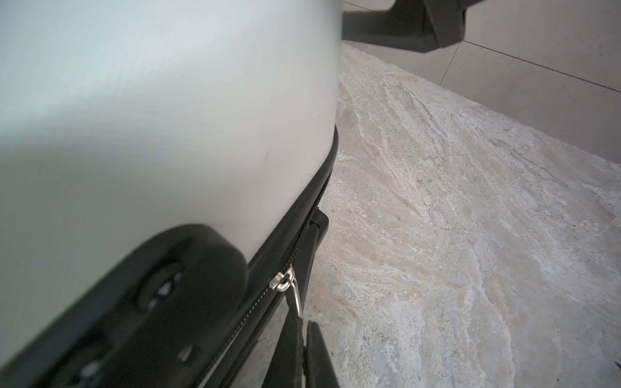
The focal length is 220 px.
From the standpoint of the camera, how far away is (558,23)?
330 millimetres

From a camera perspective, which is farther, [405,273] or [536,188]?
[536,188]

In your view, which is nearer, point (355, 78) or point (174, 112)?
point (174, 112)

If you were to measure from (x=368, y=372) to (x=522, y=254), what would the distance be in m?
0.199

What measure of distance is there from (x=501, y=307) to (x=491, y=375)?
2.22 inches

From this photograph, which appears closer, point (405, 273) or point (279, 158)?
point (279, 158)

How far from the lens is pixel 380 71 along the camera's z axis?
434mm

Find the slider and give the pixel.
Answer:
(281, 282)

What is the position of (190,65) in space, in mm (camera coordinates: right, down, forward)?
(-25, -29, 49)

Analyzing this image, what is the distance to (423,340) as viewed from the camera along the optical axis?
0.596 feet

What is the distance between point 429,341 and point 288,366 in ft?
0.568

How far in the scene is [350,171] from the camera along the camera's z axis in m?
0.287

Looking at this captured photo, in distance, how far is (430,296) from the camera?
201mm

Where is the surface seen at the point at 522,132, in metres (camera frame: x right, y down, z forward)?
(0.338, -0.103, 0.331)

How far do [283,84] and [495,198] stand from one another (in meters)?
0.312

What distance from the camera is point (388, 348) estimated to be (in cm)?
17.9

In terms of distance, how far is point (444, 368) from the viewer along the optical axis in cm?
17.2

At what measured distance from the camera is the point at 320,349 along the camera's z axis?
0.073 m
